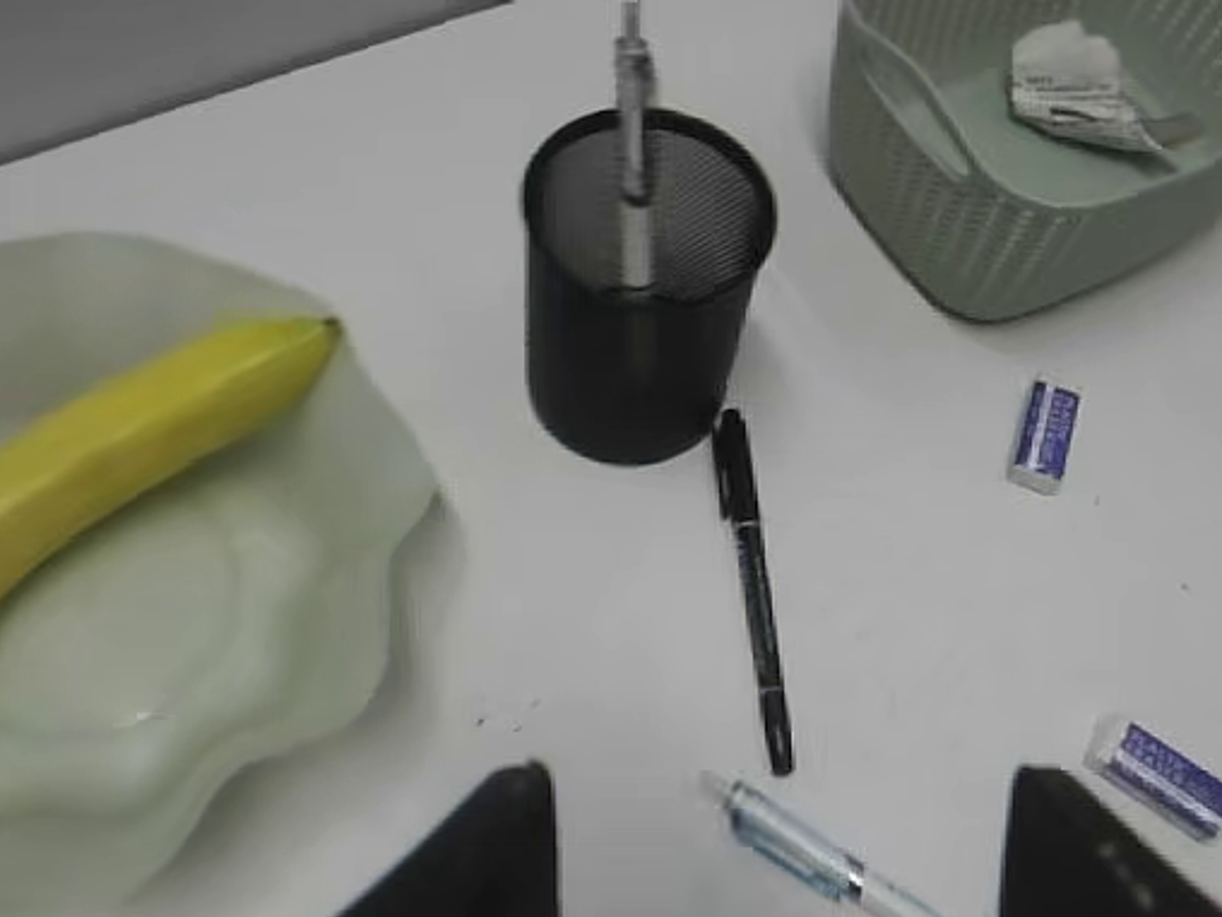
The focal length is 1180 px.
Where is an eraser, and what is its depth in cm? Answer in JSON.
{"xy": [1124, 756], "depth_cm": 39.7}
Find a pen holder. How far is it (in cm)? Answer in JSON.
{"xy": [626, 362], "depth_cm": 36.9}
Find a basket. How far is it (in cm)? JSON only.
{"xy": [1001, 217], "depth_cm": 40.3}
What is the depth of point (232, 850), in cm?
35.5
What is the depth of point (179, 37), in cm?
46.5
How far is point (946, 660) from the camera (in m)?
0.415
